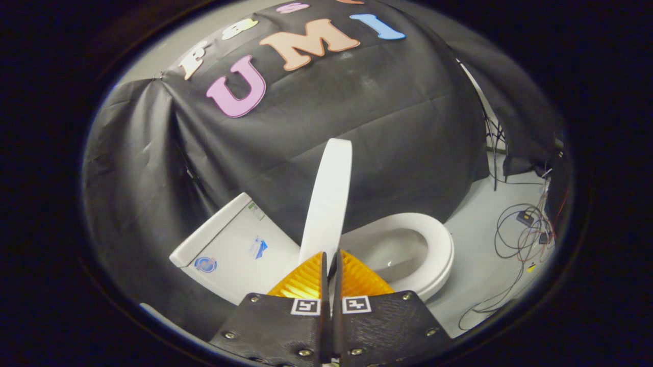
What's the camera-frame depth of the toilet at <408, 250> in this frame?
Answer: 40.8 centimetres
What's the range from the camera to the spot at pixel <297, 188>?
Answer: 77.3 centimetres
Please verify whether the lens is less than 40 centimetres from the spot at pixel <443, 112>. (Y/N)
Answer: N
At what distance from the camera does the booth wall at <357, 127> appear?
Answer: 62.2 centimetres
